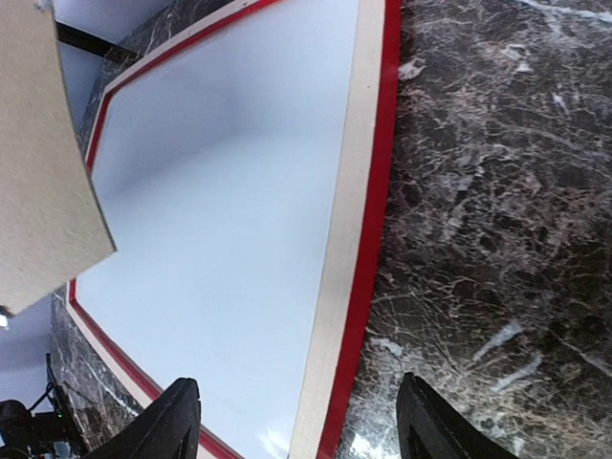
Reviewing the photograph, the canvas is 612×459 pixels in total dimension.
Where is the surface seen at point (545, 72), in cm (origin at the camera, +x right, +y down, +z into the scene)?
(10.7, -6.8, 10.1)

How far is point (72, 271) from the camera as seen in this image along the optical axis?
0.355ft

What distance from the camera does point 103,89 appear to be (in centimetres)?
48.1

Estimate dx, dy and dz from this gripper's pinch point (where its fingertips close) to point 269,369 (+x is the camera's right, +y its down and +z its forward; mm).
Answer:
(-15, 21, 68)

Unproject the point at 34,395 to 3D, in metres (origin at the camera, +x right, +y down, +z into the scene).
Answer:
(-0.649, 0.408, 0.556)

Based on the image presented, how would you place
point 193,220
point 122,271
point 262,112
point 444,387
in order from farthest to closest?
point 122,271 > point 193,220 > point 262,112 > point 444,387

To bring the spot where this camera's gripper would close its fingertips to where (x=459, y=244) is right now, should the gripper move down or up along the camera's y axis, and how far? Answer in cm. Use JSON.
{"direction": "up", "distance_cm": 4.6}

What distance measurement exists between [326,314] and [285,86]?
5.06 inches

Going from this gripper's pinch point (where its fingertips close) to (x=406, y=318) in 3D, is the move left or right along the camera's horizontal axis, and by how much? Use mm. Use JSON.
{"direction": "right", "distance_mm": 46}

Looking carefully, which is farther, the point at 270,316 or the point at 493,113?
the point at 270,316

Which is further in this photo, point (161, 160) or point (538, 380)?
point (161, 160)

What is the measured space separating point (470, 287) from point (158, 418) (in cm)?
11.7

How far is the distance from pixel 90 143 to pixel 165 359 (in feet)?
1.14

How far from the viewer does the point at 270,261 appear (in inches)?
6.71

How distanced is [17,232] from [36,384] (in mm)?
810

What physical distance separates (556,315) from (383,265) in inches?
3.04

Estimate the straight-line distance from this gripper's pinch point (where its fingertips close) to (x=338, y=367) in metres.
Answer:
0.04

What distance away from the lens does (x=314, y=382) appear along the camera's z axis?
0.13m

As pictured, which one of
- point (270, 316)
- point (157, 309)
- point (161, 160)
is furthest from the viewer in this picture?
point (161, 160)

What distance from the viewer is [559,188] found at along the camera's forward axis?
0.10 metres

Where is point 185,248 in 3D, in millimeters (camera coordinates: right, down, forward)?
(-77, 12, 218)

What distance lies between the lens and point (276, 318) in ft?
0.54

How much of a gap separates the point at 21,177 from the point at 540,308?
0.666ft

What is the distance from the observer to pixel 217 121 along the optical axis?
0.707 ft

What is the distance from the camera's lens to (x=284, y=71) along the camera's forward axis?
0.593ft

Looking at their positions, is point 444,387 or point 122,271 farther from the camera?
point 122,271

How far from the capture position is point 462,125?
0.12m
